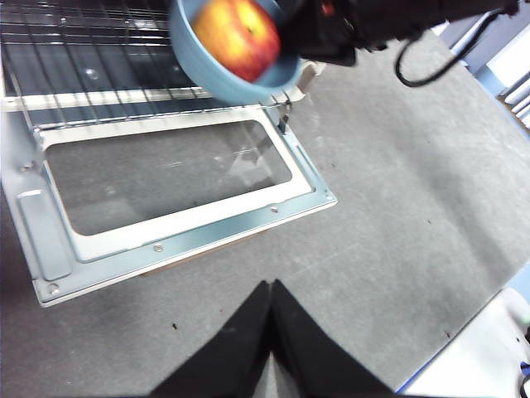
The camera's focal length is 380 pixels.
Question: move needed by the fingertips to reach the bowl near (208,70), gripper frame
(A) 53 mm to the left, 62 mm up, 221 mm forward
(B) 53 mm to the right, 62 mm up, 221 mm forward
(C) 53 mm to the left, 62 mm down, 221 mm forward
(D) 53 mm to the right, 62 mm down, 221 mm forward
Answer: (A) 53 mm to the left, 62 mm up, 221 mm forward

